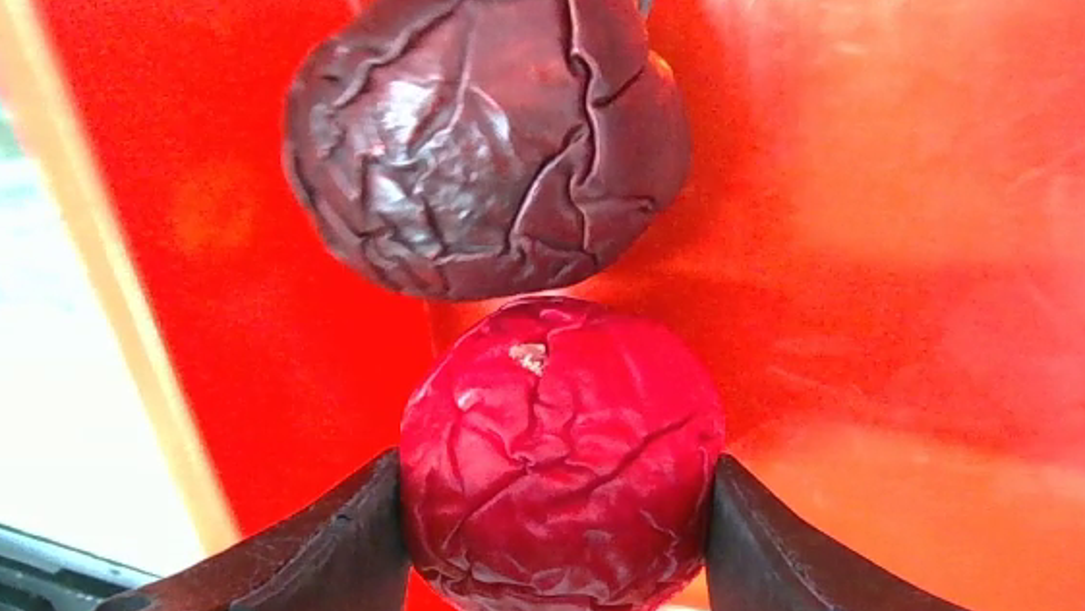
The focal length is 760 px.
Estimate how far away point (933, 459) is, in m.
0.179
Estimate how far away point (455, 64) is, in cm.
11.0
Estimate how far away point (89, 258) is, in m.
0.130
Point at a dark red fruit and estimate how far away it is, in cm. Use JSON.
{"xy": [486, 140], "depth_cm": 11.3}
